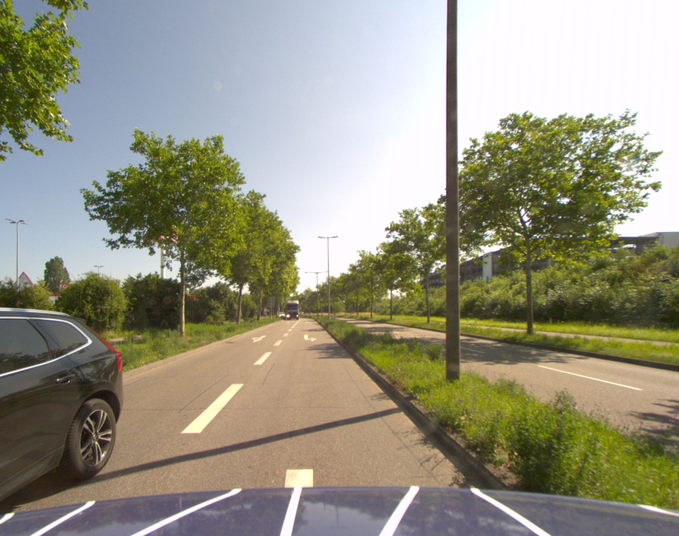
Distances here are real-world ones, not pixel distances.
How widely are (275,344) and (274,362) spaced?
658cm

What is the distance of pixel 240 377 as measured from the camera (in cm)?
842

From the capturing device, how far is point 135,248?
56.8ft

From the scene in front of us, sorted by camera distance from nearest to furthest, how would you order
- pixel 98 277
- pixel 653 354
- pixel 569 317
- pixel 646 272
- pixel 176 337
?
pixel 653 354
pixel 176 337
pixel 98 277
pixel 646 272
pixel 569 317

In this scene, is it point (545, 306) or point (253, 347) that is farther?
point (545, 306)

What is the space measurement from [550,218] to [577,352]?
6742 millimetres

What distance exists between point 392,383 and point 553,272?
127 feet

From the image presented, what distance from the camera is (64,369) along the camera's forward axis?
9.40 feet

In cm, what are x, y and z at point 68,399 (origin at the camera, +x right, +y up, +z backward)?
(-239, -114, -265)

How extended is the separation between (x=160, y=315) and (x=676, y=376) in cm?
3123

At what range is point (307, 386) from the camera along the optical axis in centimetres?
734

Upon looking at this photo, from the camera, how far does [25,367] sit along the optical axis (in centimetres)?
258

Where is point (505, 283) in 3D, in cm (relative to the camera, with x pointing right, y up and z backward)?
(2263, -248, -5170)

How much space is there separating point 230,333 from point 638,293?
94.3 feet

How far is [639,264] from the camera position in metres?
32.6

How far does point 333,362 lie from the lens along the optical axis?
430 inches

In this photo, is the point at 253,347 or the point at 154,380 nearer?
the point at 154,380

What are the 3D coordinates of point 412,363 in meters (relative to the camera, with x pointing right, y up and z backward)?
(1.77, -2.39, -8.62)

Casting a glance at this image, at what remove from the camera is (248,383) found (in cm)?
769

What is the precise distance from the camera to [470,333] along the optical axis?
22433 millimetres

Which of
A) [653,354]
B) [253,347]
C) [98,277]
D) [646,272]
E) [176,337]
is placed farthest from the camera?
[646,272]

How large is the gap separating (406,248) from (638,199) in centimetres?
1781

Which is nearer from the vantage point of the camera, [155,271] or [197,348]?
[197,348]
